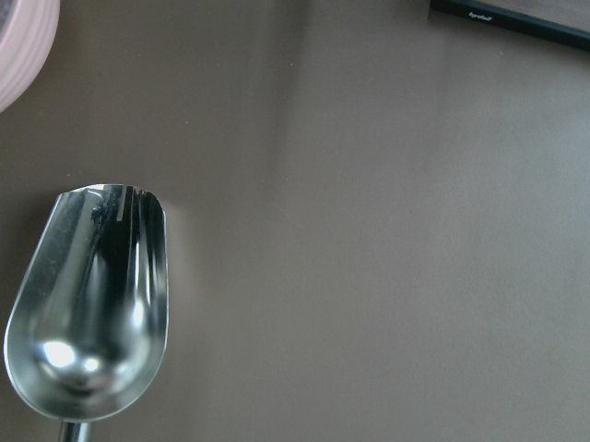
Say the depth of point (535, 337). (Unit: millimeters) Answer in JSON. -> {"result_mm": 312}
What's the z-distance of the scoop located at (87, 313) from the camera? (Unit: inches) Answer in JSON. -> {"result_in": 10.5}
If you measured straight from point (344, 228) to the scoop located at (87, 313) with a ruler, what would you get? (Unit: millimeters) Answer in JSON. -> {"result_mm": 177}
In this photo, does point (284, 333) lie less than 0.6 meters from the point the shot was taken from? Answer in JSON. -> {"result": true}
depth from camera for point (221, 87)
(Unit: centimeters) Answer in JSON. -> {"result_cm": 29.4}
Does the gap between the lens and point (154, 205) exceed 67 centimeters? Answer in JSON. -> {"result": false}
